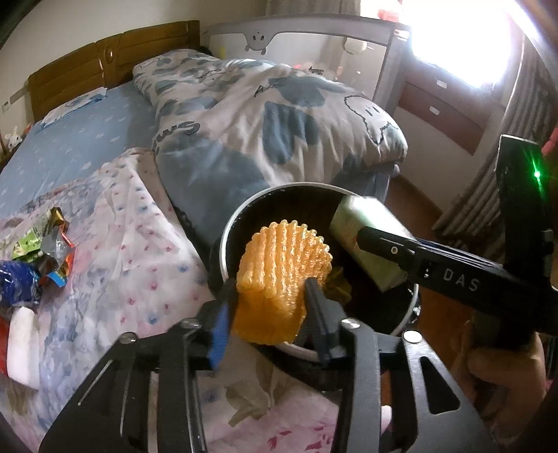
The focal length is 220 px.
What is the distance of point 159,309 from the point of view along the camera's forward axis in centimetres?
15.6

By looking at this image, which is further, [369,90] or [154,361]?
[369,90]

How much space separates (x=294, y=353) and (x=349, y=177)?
34.8cm

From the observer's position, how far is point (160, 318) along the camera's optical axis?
151 mm

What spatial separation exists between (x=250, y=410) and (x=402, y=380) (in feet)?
0.378

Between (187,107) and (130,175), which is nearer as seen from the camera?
(130,175)

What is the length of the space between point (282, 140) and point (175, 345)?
0.326 meters

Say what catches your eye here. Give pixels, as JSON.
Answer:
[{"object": "ridged orange foam net", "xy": [283, 275]}]

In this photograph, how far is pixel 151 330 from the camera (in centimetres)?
14.3

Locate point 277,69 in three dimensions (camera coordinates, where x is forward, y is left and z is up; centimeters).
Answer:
(60.0, -2.9, 55.6)

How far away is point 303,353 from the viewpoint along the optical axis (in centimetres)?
13.0

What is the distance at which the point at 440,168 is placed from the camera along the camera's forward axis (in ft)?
3.453

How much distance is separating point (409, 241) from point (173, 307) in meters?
0.186

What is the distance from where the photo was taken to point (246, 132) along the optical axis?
325 millimetres

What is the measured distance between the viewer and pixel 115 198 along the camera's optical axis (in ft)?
0.785

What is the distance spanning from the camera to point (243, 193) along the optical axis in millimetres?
284

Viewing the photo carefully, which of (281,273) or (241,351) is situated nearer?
(281,273)

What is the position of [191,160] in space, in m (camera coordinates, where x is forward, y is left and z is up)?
(0.292, 0.114, 0.101)
